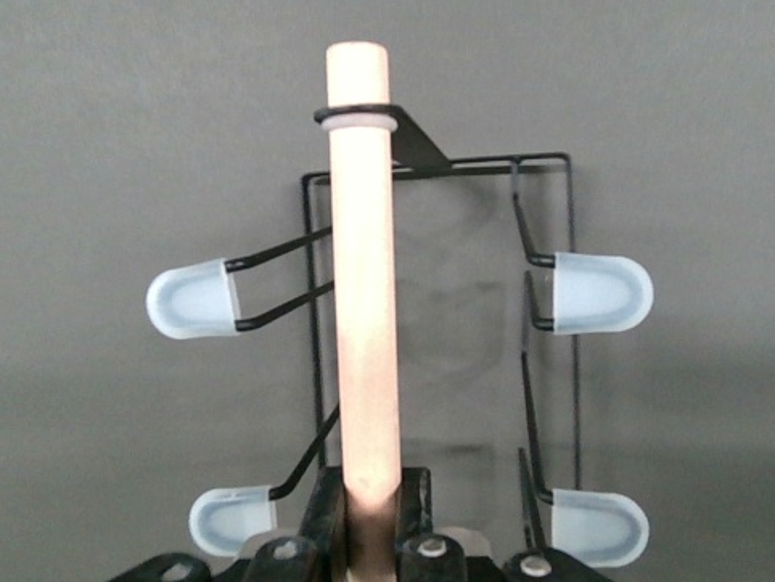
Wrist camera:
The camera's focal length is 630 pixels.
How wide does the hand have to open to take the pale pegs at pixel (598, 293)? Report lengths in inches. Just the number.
0.9
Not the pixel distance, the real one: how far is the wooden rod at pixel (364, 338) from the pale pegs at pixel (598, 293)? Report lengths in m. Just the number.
0.059
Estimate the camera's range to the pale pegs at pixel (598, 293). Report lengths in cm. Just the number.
15.3
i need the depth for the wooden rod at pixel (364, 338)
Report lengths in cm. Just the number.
13.9
